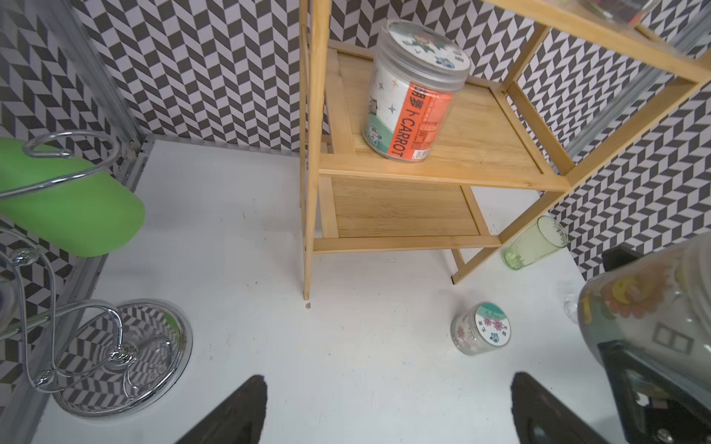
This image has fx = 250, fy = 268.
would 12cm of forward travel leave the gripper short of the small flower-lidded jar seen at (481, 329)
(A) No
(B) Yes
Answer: (B) Yes
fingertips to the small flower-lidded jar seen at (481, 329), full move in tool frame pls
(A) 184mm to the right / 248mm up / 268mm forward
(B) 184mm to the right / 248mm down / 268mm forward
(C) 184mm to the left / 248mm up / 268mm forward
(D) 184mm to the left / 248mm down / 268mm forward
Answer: (B) 184mm to the right / 248mm down / 268mm forward
